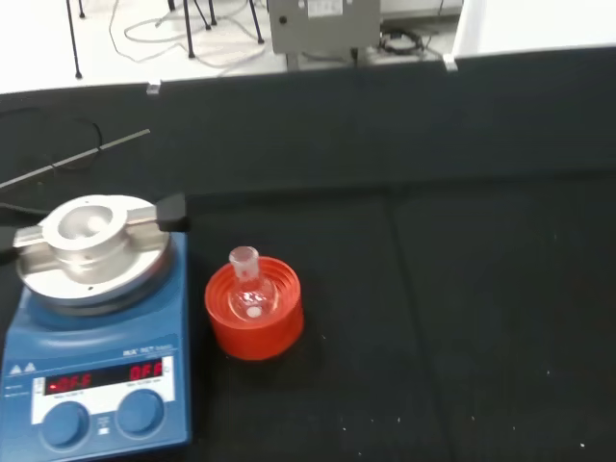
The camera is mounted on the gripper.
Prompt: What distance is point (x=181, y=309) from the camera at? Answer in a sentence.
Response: The picture puts point (x=181, y=309) at a depth of 0.55 meters.

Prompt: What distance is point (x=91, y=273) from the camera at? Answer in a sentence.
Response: The picture puts point (x=91, y=273) at a depth of 0.54 meters.

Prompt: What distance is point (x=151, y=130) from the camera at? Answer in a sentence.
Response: The picture puts point (x=151, y=130) at a depth of 0.88 meters.

